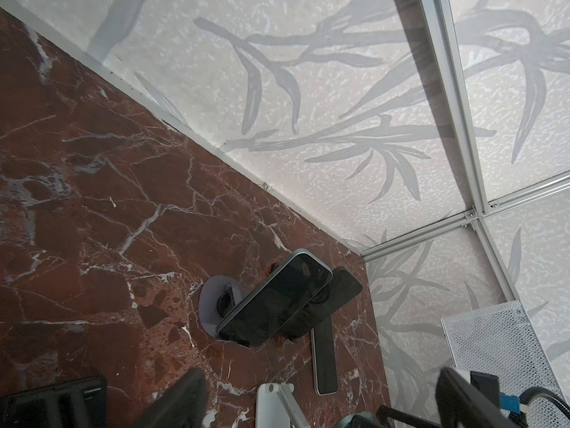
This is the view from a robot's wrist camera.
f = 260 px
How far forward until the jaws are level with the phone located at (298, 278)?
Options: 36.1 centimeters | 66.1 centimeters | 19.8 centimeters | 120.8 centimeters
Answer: 19.8 centimeters
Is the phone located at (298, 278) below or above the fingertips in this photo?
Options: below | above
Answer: above
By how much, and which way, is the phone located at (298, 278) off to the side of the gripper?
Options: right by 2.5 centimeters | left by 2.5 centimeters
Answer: left by 2.5 centimeters
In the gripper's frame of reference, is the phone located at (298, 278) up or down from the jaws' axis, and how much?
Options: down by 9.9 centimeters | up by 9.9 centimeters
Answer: down by 9.9 centimeters
